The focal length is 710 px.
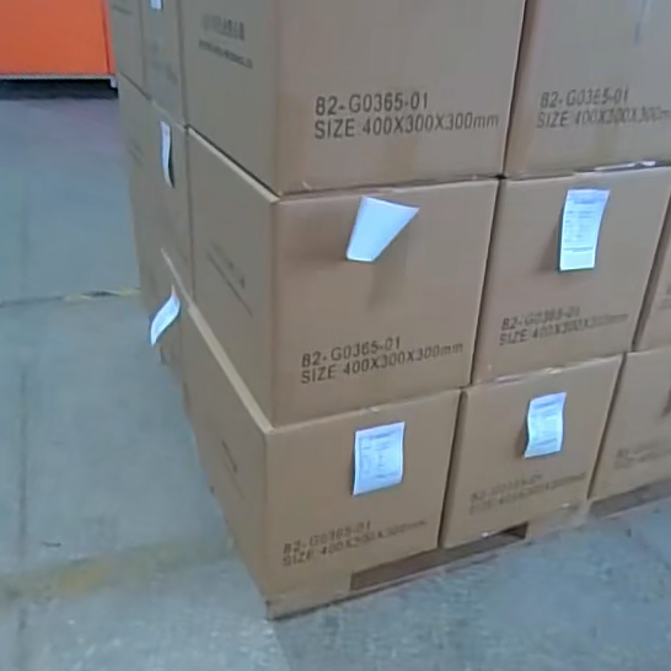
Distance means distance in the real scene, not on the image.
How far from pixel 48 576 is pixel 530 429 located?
2.745 feet

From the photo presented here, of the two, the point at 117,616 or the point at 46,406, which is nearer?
the point at 117,616

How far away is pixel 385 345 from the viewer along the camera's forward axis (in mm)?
929

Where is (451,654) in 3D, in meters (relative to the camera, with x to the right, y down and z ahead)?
(0.181, 0.497, 1.103)

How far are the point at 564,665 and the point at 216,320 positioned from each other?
75.8 centimetres

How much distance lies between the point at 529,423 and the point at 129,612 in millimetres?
709

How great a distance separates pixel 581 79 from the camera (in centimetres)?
86.7

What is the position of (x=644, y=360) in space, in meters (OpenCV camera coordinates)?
(0.499, 0.041, 1.144)

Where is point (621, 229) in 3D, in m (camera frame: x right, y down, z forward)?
(0.404, -0.150, 1.001)

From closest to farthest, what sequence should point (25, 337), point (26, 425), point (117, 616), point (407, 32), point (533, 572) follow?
point (407, 32) → point (117, 616) → point (533, 572) → point (26, 425) → point (25, 337)

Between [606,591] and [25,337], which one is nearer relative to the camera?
[606,591]

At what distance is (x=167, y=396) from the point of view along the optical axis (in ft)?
5.58

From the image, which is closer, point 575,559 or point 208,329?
point 208,329

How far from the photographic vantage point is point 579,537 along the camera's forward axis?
1.36m

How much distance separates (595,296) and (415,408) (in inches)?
12.34

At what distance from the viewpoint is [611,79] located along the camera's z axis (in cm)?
88.0

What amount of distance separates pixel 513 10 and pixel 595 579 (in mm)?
962

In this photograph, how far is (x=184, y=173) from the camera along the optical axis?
1.14 m

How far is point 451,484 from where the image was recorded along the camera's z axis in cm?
108.8

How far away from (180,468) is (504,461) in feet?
2.29

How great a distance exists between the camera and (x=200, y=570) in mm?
1231

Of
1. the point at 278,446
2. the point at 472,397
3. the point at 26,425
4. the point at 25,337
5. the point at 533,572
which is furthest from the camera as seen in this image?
the point at 25,337

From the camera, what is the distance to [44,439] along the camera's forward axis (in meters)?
1.55
